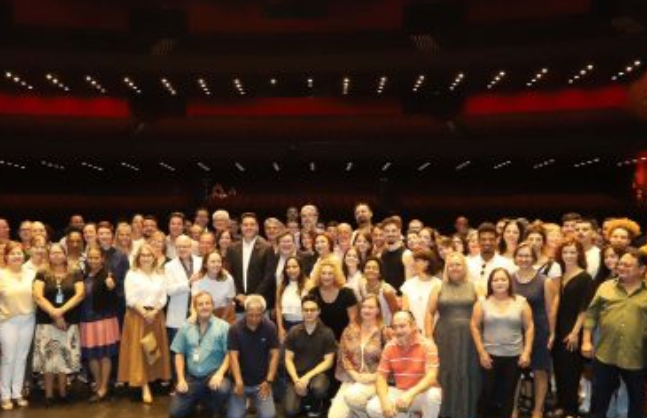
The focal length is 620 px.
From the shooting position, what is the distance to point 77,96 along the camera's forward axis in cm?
2194

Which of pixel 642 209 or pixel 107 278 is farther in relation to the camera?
pixel 642 209

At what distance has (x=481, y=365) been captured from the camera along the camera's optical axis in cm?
505

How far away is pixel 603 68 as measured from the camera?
18.4 m

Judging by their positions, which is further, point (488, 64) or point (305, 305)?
point (488, 64)

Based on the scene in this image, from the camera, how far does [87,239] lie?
668 centimetres

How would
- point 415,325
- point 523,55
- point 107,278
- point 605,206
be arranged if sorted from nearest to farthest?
1. point 415,325
2. point 107,278
3. point 523,55
4. point 605,206

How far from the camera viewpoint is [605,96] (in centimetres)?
2072

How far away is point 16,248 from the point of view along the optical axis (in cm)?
521

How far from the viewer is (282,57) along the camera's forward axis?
18.2 m

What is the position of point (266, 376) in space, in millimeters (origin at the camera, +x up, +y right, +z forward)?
(-1436, -498, 5184)

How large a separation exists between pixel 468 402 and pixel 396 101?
59.6 ft

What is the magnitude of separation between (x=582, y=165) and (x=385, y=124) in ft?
20.9

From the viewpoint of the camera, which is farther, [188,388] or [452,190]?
[452,190]

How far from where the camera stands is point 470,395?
513 centimetres

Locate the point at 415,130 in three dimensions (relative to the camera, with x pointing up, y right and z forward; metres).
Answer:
(2.50, 2.88, 20.66)

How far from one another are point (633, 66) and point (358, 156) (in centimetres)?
776

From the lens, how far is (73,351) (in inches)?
214

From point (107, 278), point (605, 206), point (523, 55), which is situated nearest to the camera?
point (107, 278)

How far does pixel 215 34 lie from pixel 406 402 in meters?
18.8

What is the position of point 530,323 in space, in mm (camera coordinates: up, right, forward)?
(-899, 1585, 4934)

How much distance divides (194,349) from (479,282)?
2.56 metres

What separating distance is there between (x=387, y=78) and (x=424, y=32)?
3358 mm
